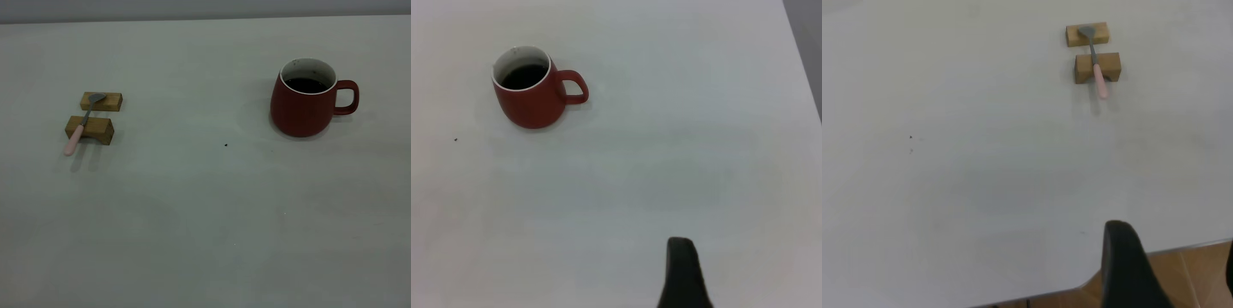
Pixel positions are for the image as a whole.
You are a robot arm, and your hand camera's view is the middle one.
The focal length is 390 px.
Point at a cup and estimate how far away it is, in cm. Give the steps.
Pixel: (530, 96)
Edge pixels: (512, 48), (558, 118)
Apparent span = √((558 − 512)² + (118 − 48)²) = 84 px
Actual span ≈ 11.7 cm
Distance from the camera = focal length × actual span ÷ apparent span = 390 × 11.7 ÷ 84 = 54.3 cm
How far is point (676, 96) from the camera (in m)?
0.594
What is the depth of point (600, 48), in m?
0.648
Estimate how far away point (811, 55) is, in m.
0.776
